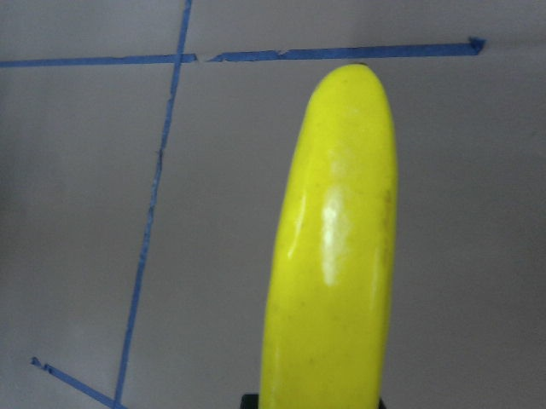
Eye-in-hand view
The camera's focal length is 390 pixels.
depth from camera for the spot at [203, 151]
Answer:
418 mm
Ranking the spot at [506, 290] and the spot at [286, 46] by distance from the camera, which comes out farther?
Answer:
The spot at [286, 46]
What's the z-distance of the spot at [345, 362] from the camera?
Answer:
112 mm
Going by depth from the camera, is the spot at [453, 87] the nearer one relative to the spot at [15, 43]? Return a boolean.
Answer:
True
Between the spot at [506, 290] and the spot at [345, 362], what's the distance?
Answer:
225 mm
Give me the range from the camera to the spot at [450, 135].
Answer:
309 mm
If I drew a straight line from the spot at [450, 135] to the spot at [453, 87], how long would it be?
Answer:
38 mm
